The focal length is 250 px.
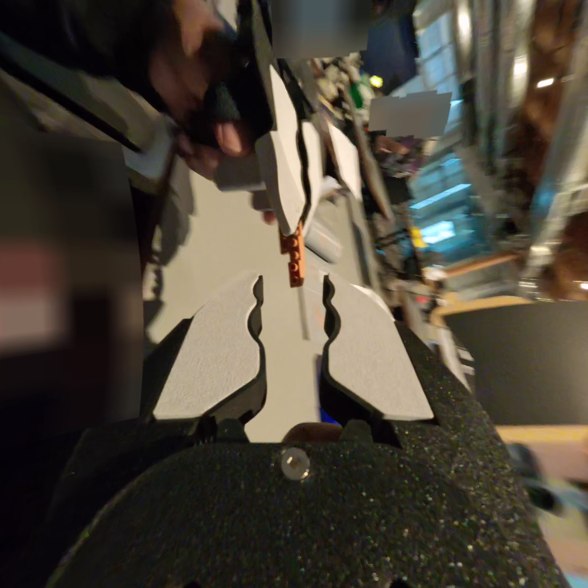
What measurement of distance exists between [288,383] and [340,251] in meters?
0.315

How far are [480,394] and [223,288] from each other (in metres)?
0.656

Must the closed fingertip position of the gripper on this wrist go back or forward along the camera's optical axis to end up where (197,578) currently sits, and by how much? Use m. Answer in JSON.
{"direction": "back", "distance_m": 0.107}

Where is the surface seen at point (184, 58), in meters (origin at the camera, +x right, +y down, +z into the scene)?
(-0.070, -0.152, 0.159)

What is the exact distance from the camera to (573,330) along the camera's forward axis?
1.963 ft

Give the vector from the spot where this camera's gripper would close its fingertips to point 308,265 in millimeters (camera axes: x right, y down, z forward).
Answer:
(27, -44, 326)

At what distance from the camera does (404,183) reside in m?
3.284

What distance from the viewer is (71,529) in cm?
4.4

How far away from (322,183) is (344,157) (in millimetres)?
130

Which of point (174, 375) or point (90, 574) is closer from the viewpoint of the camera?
point (90, 574)

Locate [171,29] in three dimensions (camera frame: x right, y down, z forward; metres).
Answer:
(-0.079, -0.170, 0.159)

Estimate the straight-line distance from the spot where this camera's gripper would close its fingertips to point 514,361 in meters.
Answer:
0.721

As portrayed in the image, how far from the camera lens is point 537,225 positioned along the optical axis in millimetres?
4241

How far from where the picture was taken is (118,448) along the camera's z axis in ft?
0.181

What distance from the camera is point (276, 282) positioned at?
1.202ft

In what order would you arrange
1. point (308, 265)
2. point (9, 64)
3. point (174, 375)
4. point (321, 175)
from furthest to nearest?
point (308, 265) → point (9, 64) → point (321, 175) → point (174, 375)

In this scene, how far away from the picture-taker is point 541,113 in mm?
4096

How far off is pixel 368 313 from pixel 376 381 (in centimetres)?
3.2

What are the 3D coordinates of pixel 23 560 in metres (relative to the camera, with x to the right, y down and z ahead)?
(-0.129, 0.127, 0.117)

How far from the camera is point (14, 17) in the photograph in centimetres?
17.2

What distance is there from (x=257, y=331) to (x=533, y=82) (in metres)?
6.698

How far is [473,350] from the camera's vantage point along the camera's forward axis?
63.7 centimetres

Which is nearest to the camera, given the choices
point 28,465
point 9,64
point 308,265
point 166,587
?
point 166,587

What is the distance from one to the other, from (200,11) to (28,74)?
8.78 inches

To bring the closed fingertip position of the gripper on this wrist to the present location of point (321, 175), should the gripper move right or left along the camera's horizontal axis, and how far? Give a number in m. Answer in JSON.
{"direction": "right", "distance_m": 0.021}

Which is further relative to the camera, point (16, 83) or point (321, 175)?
point (16, 83)

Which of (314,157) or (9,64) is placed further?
(9,64)
